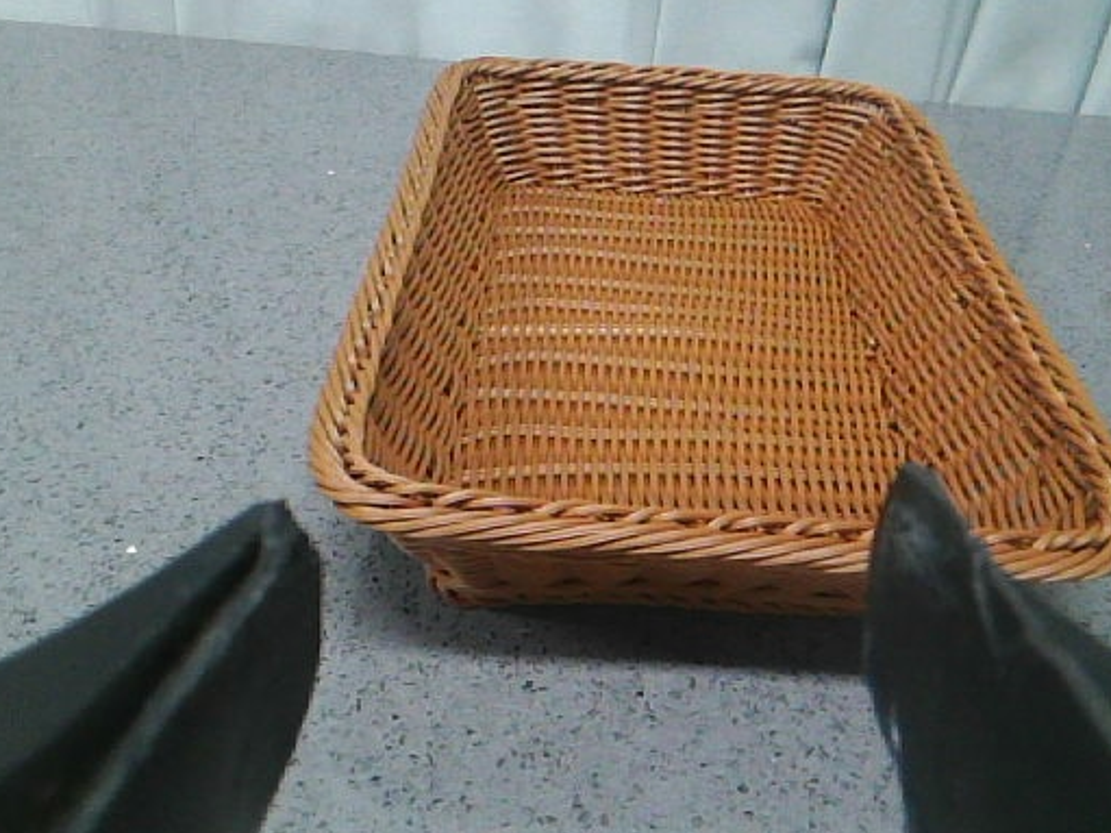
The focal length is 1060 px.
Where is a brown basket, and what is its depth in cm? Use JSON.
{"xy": [670, 307], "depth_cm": 48.4}
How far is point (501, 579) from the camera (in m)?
0.321
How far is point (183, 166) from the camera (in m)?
0.571
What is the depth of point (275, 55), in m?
0.710
